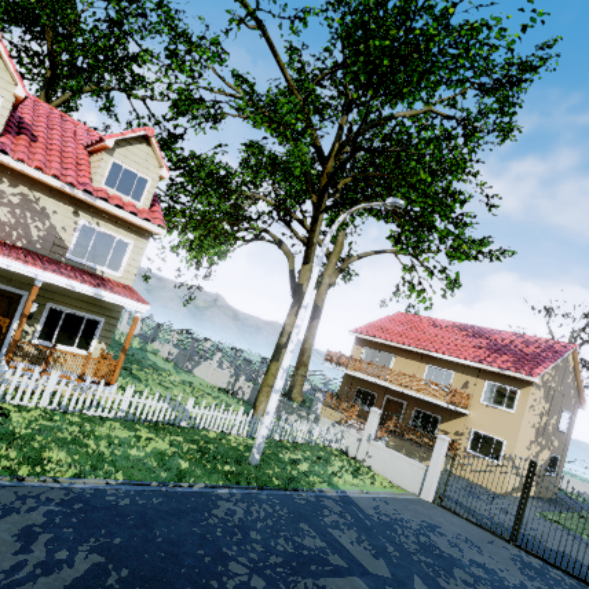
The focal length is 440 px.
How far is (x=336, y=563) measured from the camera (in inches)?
348

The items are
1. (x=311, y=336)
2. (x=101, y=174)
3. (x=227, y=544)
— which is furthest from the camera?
(x=311, y=336)

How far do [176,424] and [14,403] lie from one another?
4.89 m

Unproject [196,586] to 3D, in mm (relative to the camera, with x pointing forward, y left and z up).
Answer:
(6430, 1463, -4336)

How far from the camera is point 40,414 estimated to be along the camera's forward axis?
11.0m

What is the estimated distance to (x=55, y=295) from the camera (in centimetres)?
1454

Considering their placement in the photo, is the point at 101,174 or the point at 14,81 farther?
the point at 101,174

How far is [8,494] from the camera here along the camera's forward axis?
7177 mm

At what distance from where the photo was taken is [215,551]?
767 centimetres

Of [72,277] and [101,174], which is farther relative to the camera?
[101,174]

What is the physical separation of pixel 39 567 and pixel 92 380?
29.3 ft

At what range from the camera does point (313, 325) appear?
35510mm

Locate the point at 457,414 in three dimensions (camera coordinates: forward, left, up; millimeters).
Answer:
(27623, -10096, -7513)

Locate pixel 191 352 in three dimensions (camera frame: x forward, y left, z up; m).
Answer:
(31.62, 7.46, -4.27)

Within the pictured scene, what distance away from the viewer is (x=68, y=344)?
49.4 ft

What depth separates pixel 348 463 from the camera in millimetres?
18525

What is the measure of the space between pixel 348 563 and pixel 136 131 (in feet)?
47.8

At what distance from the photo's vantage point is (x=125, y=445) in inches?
435

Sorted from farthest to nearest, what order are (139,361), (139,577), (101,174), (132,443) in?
(139,361), (101,174), (132,443), (139,577)

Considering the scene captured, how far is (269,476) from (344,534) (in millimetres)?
2894

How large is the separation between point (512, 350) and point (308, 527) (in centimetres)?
2272

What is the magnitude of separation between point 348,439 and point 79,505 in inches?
573
